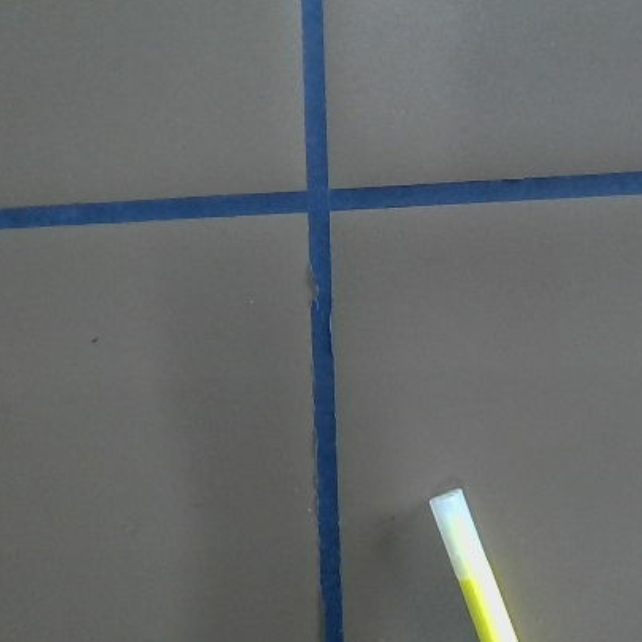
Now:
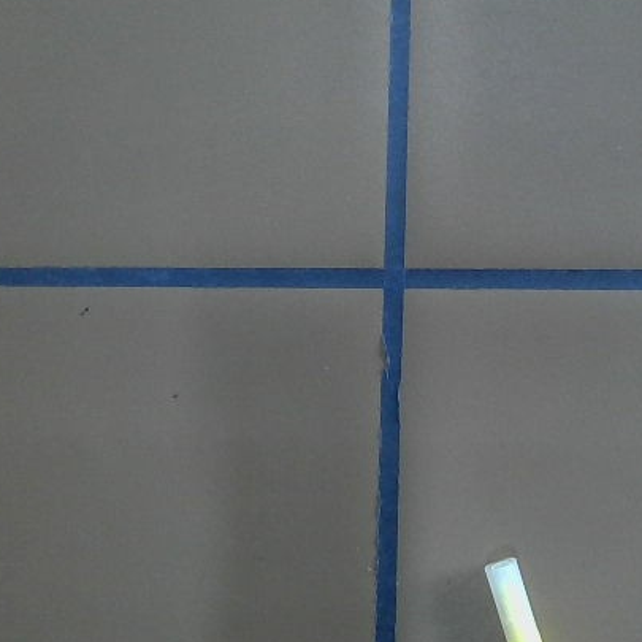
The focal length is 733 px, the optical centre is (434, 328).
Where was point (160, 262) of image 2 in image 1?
[69, 198]
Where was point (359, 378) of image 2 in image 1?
[287, 309]
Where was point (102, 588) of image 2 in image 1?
[33, 546]
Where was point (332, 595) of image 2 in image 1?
[272, 539]
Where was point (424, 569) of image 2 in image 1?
[367, 507]
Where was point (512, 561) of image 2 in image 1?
[458, 493]
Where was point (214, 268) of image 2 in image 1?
[127, 201]
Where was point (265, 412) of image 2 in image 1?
[190, 352]
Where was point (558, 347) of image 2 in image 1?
[497, 264]
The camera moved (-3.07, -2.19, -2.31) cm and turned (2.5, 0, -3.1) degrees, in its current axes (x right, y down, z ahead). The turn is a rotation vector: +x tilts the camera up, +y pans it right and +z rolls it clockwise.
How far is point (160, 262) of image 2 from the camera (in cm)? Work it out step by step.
Same point in image 1: (69, 198)
Lens distortion: small
Without the rotation = (69, 198) rotated by (-2.5, 0, 3.1) degrees = (78, 211)
Parallax in x = 78 - 160 = -82 px
Pixels from centre = 78 - 434 = -356 px
Depth = (focal length * move right - pixels from centre * move ahead) / parallax = (733 * (-3.07) - (-356) * (-2.31)) / (-82) = (-2250.31 - 822.36) / (-82) = -3072.67 / (-82) = 37.5 cm
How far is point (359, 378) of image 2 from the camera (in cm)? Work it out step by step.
Same point in image 1: (287, 309)
Lens distortion: small
Without the rotation = (287, 309) rotated by (-2.5, 0, 3.1) degrees = (287, 333)
Parallax in x = 287 - 359 = -72 px
Pixels from centre = 287 - 434 = -147 px
Depth = (focal length * move right - pixels from centre * move ahead) / parallax = (733 * (-3.07) - (-147) * (-2.31)) / (-72) = (-2250.31 - 339.57) / (-72) = -2589.88 / (-72) = 36.0 cm
